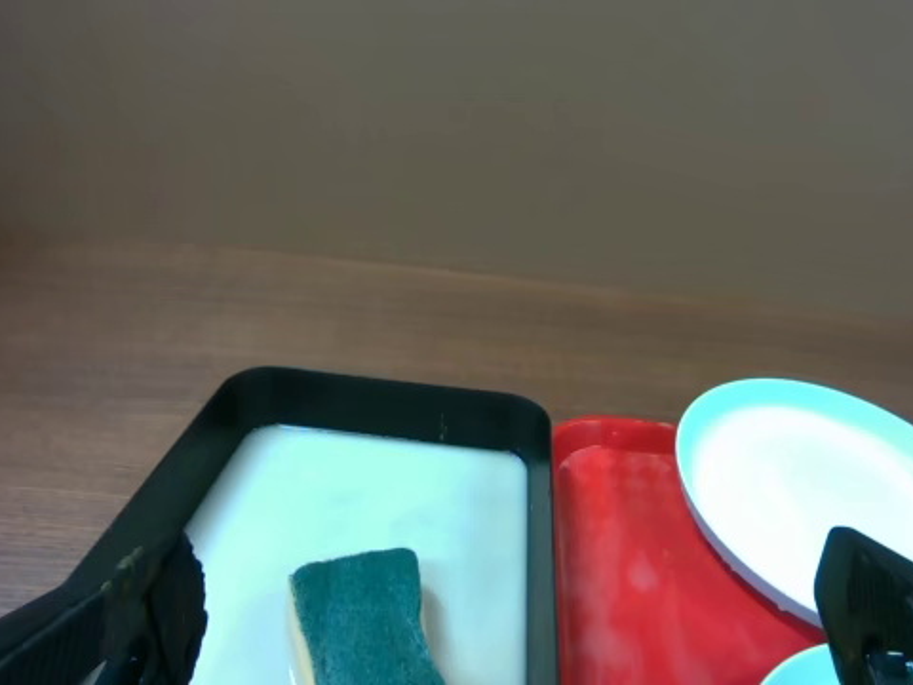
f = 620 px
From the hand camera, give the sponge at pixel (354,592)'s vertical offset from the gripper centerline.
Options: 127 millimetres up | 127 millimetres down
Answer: 127 millimetres down
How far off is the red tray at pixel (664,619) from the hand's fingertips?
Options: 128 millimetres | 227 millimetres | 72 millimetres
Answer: 227 millimetres
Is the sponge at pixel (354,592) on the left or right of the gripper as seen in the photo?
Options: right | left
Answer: left
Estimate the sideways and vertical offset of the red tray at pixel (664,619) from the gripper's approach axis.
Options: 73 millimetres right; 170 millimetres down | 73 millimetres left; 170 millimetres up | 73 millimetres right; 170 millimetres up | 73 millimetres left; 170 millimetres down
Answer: 73 millimetres right; 170 millimetres down
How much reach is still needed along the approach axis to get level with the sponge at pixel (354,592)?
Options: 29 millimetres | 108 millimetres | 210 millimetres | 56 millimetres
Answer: 108 millimetres
